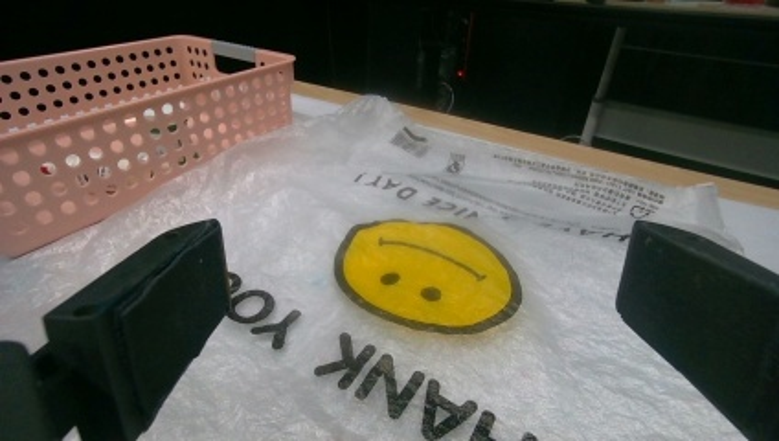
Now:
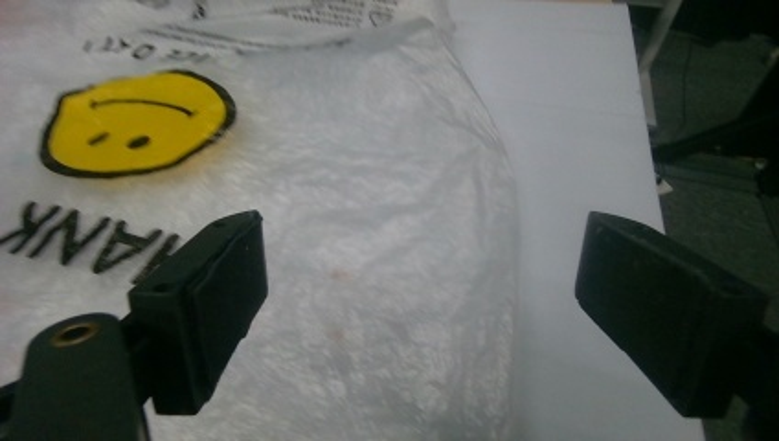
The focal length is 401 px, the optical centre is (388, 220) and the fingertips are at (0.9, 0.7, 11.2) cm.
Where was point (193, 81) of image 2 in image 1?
[473, 241]
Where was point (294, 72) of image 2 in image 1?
[569, 252]
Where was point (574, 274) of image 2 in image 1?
out of view
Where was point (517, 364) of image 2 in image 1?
out of view
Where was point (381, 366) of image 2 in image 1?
out of view
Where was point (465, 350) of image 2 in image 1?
out of view
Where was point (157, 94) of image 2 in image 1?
[442, 247]
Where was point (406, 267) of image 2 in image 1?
out of view
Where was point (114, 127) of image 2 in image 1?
[404, 271]
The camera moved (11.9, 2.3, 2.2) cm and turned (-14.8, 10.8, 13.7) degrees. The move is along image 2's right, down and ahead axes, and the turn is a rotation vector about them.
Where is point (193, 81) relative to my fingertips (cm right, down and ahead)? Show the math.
Same point in image 1: (473, 241)
Lens distortion: small
With the camera's turn undone = (473, 241) rotated by (14.8, -10.8, -13.7) degrees = (388, 126)
Parallax in x = 388 − 193 = 195 px
Pixels from centre = 388 − 388 = 0 px
Depth = (focal length × move right − pixels from centre × move ahead) / parallax = (401 × 11.9 − 0 × 2.2) / 195 = (4771.9 − 0) / 195 = 4771.9 / 195 = 24.5 cm
Right of the camera = (x − centre x) × depth / focal length = (193 − 388) × 24.5 / 401 = -11.9 cm
Down from the camera = (y − centre y) × depth / focal length = (81 − 220) × 24.5 / 401 = -8.5 cm
From the fingertips = (right, down, depth) − fingertips = (-11.9, -8.5, 24.5) − (0.9, 0.7, 11.2) = (-12.8, -9.2, 13.3) cm
Between the fingers? no
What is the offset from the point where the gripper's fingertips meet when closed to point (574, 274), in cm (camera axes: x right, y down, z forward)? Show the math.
Same point in image 1: out of view, so can't triangulate
Estimated depth ≈ 15.2 cm
Right of the camera = (x − centre x) × depth / focal length = (574 − 388) × 15.2 / 401 = 7.1 cm
Down from the camera = (y − centre y) × depth / focal length = (274 − 220) × 15.2 / 401 = 2.0 cm
From the fingertips = (right, down, depth) − fingertips = (7.1, 2.0, 15.2) − (0.9, 0.7, 11.2) = (6.2, 1.3, 4.0) cm
Between the fingers? no
